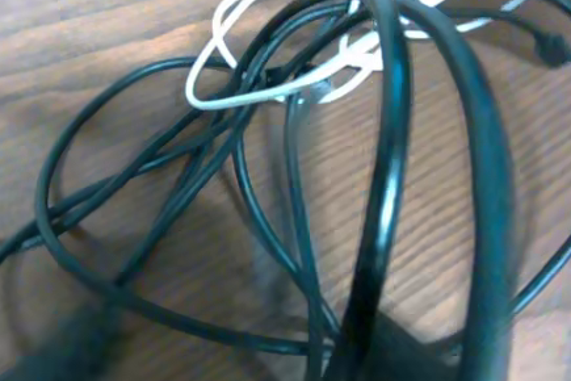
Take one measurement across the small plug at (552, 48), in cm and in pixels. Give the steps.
Physical size ≈ 2.1 cm
Edges: (540, 33), (564, 63)
Apparent size = √((564 − 540)² + (63 − 33)²) = 38 px
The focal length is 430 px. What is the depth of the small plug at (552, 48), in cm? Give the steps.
Distance from the camera = focal length × physical size / apparent size = 430 × 2.1 / 38 = 23.8 cm
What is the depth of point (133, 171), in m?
0.172
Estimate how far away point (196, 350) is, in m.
0.145
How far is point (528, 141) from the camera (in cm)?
20.0
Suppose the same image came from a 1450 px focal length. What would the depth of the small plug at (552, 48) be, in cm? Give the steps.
Distance from the camera = focal length × physical size / apparent size = 1450 × 2.1 / 38 = 80.1 cm
